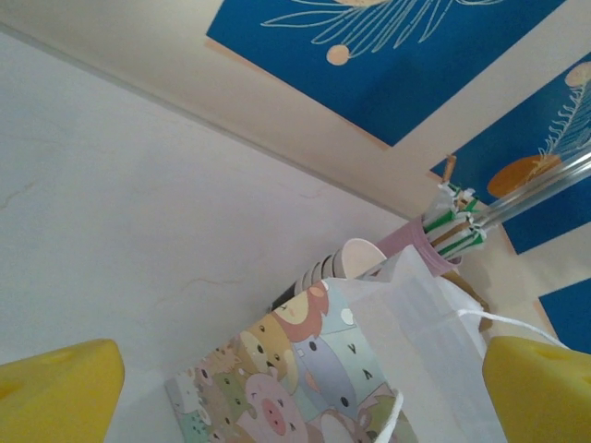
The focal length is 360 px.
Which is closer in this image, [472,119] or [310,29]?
[310,29]

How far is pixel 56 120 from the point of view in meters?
0.46

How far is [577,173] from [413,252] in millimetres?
788

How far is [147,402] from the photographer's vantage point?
356mm

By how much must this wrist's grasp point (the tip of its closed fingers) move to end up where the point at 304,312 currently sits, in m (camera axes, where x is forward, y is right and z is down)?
(0.130, 0.003, 0.021)

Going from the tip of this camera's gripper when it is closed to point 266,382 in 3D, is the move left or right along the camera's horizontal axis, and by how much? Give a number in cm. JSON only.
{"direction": "left", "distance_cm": 2.2}

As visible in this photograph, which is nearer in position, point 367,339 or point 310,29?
point 367,339

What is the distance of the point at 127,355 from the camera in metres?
0.37

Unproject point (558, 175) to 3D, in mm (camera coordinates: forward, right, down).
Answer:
(841, 613, -106)

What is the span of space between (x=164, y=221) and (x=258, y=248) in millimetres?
144

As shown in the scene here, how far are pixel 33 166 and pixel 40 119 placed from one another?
7.5 cm

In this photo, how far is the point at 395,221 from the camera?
2.835ft

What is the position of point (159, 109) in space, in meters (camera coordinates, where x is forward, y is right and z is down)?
(0.582, -0.220, -0.180)

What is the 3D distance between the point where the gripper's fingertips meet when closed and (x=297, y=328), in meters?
0.14

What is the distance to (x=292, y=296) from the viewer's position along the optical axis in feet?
1.39

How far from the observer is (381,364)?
0.646 feet

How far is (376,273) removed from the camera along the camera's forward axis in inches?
10.52

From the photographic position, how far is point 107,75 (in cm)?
55.9

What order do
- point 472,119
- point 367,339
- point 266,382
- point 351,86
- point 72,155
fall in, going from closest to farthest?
1. point 367,339
2. point 266,382
3. point 72,155
4. point 351,86
5. point 472,119

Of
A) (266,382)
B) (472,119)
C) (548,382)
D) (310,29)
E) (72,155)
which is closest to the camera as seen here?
(548,382)

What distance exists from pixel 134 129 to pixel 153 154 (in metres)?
0.05

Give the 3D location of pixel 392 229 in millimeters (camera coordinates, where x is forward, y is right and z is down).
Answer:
(835, 223, 19)

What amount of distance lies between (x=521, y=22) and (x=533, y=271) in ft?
1.81

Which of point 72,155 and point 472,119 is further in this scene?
point 472,119

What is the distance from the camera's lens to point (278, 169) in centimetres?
69.1

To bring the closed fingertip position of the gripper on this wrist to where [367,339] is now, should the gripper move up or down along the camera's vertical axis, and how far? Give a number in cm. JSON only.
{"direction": "down", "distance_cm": 3.1}

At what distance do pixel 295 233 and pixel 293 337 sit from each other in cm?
39.5
